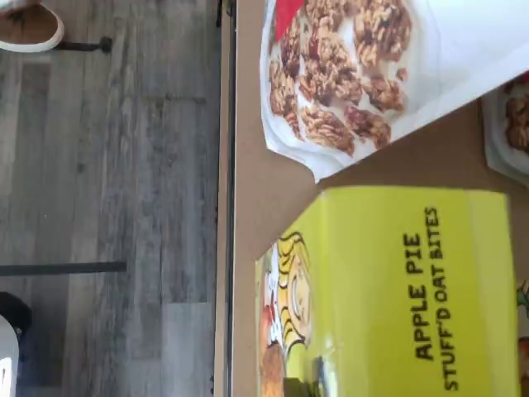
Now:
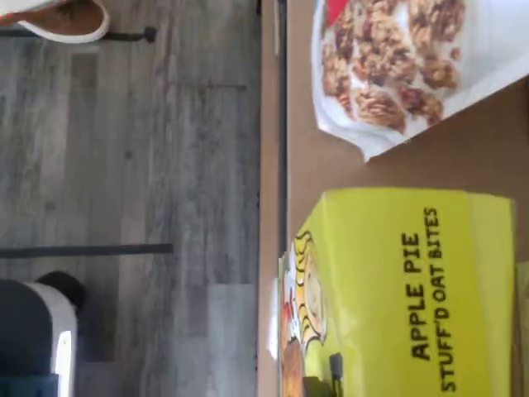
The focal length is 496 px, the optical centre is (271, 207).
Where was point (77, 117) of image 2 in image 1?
[26, 128]
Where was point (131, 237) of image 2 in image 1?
[81, 255]
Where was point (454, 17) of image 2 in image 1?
[400, 35]
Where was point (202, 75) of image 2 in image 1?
[160, 88]
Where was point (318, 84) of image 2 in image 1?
[266, 102]
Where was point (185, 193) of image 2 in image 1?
[140, 209]
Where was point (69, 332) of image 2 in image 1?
[9, 359]
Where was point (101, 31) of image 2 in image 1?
[54, 40]
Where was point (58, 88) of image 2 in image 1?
[7, 98]
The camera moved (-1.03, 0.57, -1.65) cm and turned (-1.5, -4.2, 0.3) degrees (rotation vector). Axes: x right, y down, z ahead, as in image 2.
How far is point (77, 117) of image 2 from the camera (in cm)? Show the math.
Same point in image 1: (26, 128)
Lens distortion: small
Corrected for the turn = (26, 128) rotated by (1.5, 4.2, -0.3) degrees = (68, 119)
Parallax in x = 68 - 77 = -9 px, too small to triangulate
Depth by eye: about 104.8 cm
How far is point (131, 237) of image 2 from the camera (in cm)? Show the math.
Same point in image 1: (81, 255)
Lens distortion: small
Corrected for the turn = (81, 255) rotated by (1.5, 4.2, -0.3) degrees = (122, 242)
Parallax in x = 122 - 131 = -9 px, too small to triangulate
Depth by eye: about 100.1 cm
